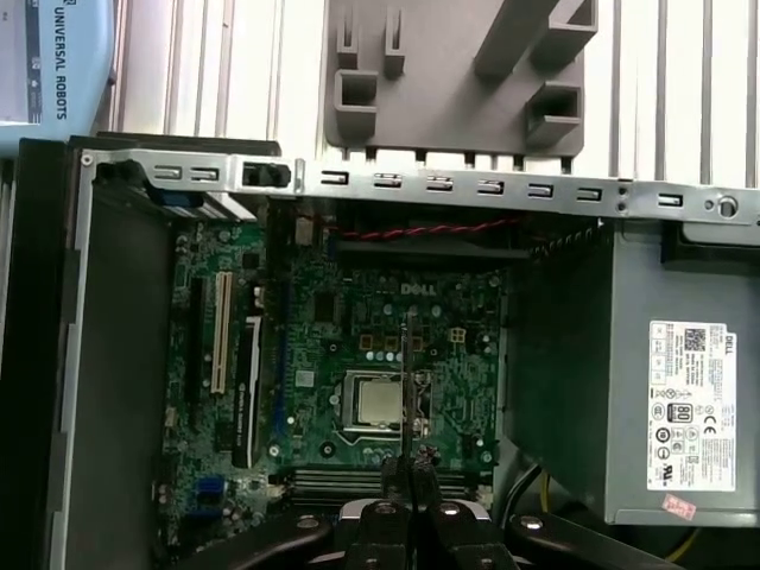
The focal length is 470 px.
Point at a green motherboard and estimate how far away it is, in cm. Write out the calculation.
Pixel: (317, 325)
Opposite edges: (168, 386), (495, 406)
Size in pixels = sqrt((495 - 168)^2 + (406 - 386)^2) = 328 px
Real size ≈ 24.2 cm
Distance = focal length * real size / size in pixels = 470 * 24.2 / 328 = 34.7 cm
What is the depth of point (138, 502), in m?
0.305
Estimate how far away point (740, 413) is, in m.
0.217
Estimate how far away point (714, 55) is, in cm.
38.9
